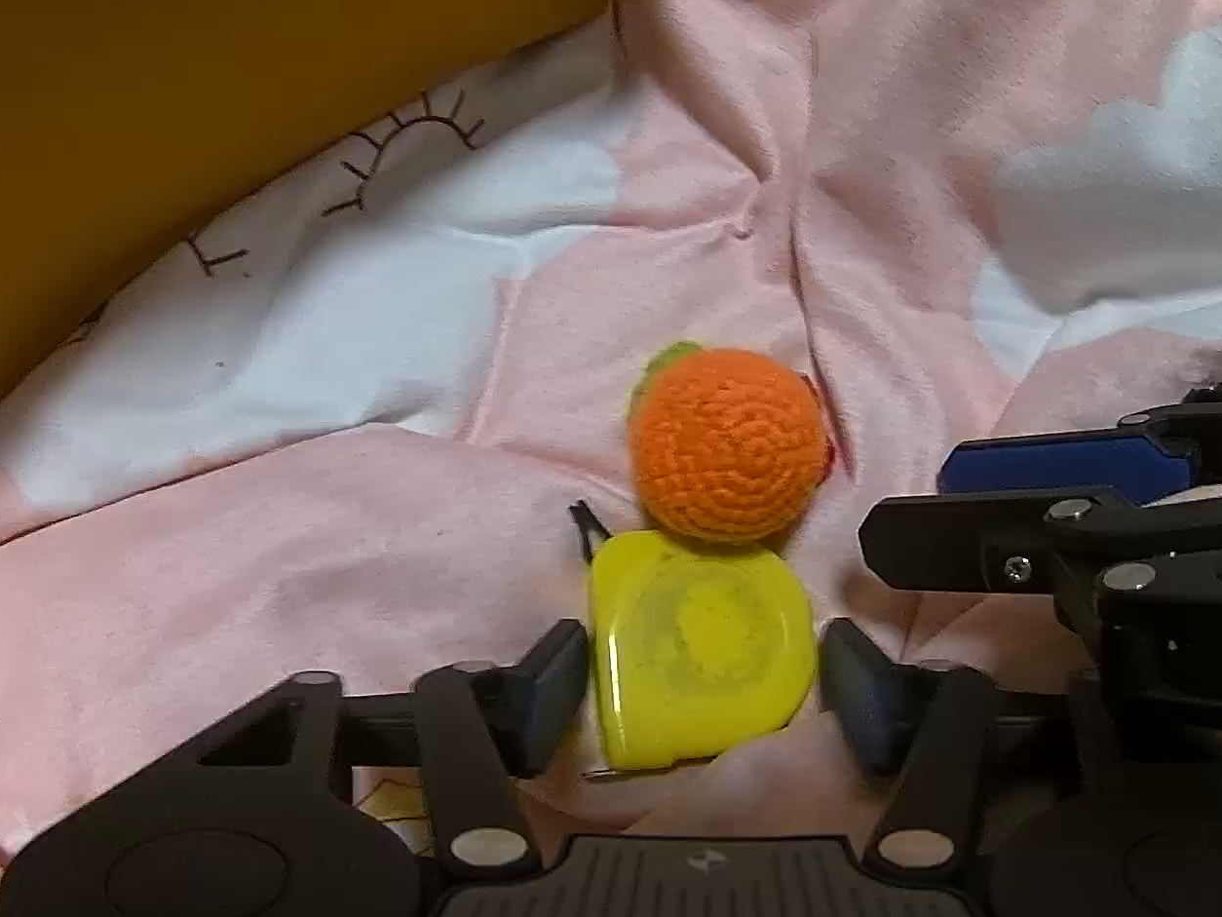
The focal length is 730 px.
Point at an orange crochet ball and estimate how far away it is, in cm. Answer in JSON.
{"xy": [728, 446], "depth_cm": 14.8}
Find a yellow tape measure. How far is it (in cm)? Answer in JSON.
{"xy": [704, 660], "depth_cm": 13.8}
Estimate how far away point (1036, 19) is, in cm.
16.0
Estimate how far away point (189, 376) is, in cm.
14.6
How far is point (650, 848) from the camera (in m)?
0.061
